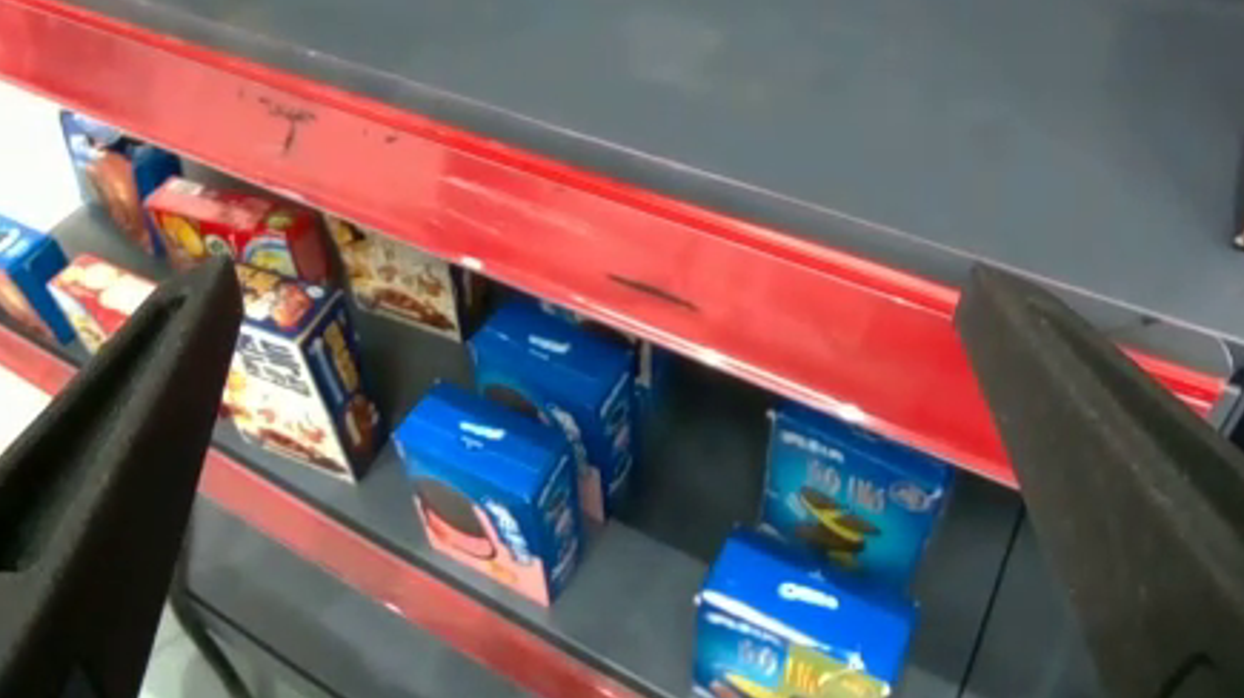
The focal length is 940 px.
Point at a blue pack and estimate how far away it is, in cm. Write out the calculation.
Pixel: (802, 630)
Edge pixels: (698, 595), (887, 689)
Span in the image = √((887 - 698)² + (689 - 595)²) = 211 px
True span ≈ 9.9 cm
Distance from the camera = focal length × true span / span in the image = 940 × 9.9 / 211 = 44.1 cm
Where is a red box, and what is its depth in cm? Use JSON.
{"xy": [241, 224], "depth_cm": 75.1}
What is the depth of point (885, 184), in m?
0.238
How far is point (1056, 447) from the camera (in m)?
0.101
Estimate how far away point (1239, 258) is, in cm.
21.1
